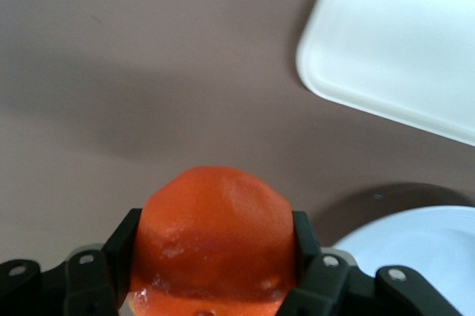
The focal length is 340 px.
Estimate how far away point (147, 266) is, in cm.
12.1
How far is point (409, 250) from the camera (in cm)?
32.2
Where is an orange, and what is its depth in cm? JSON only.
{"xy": [214, 232], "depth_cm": 11.8}
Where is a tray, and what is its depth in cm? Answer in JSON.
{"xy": [422, 26], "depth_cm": 24.4}
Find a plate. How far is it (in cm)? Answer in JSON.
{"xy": [435, 254], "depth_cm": 32.9}
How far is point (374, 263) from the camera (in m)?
0.33
